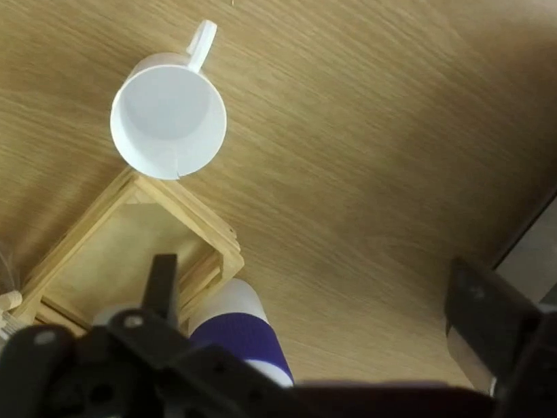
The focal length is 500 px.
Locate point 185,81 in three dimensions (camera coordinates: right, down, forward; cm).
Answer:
(-5.6, -7.7, 29.8)

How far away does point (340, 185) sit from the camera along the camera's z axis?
436 millimetres

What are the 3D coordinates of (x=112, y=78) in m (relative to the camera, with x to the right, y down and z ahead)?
(-0.124, -0.098, 0.362)

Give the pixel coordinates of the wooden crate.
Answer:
(189, 212)

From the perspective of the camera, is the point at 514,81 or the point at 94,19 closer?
the point at 94,19

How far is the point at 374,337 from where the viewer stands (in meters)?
0.519

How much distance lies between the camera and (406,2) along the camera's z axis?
38.2 centimetres

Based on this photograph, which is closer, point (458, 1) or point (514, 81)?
point (458, 1)

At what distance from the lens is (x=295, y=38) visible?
1.236 ft

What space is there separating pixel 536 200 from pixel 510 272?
0.089 meters

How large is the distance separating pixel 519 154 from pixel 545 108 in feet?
0.136

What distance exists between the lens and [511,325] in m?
0.135

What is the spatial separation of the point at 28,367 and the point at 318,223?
0.365 metres

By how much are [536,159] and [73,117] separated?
392 mm

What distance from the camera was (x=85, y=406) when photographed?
4.21 inches

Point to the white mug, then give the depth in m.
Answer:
(169, 122), 0.315 m

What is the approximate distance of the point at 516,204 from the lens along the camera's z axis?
0.479 m

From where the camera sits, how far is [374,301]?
498 millimetres
